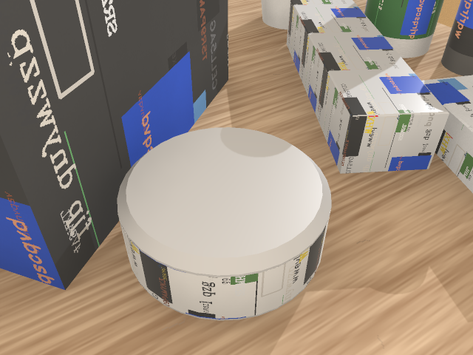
Q1. If you measured from the camera, would the can at (224, 222) or the box at (362, 89) be closer?
A1. The can.

Q2. Compute the depth of the spot at (358, 172) in camera coordinates.
A2. 23.2 centimeters.

Q3. How far is the spot at (374, 284) from where the picture was taken?
A3. 17.8 centimeters.

Q4. Of the spot at (150, 240) and the spot at (209, 59), which is a longer way from the camera?
A4. The spot at (209, 59).

